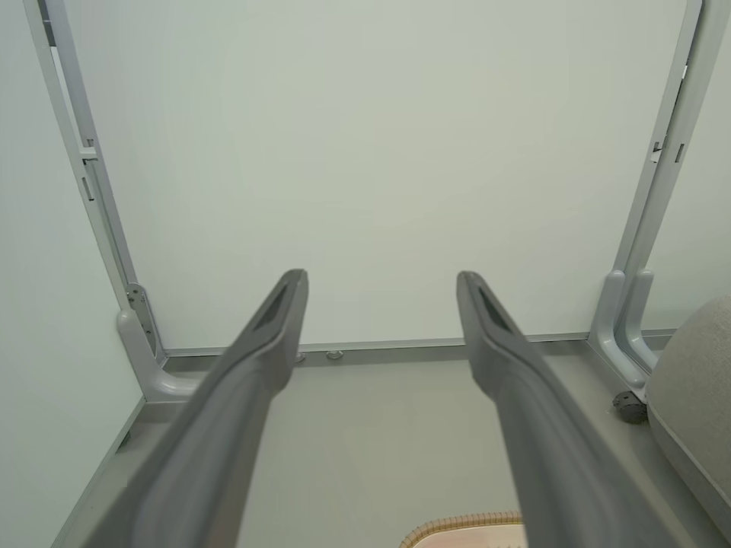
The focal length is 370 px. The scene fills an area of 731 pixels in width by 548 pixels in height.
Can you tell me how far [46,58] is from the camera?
16.89 inches

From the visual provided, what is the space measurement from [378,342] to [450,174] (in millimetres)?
377

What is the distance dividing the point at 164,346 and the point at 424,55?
73.4 centimetres

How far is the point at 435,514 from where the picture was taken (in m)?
0.56

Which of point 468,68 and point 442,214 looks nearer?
point 468,68

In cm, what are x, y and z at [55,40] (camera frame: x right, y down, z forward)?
(-44.0, -33.2, 50.1)

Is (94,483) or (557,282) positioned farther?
(557,282)

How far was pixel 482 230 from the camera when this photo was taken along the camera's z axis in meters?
0.70

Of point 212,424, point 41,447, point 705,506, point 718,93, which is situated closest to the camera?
point 212,424

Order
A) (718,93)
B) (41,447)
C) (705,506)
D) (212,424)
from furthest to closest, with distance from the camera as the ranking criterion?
(718,93) > (705,506) > (41,447) > (212,424)

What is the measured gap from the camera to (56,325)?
0.46 meters

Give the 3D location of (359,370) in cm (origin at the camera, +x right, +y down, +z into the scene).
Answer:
(-1.4, 21.5, 84.3)

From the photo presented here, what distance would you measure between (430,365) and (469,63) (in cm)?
60.9

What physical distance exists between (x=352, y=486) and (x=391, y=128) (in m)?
0.58

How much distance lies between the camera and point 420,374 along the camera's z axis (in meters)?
0.83

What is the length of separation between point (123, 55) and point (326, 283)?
0.48m

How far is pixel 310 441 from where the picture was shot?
26.77 inches

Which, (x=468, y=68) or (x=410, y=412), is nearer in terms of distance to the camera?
(x=468, y=68)

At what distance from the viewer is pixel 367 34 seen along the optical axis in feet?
1.77

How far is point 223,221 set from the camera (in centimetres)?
65.8

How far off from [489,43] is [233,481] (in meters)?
0.66

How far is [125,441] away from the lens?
0.68m

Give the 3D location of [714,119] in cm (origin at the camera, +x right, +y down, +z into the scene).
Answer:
(62.6, -27.6, 62.5)
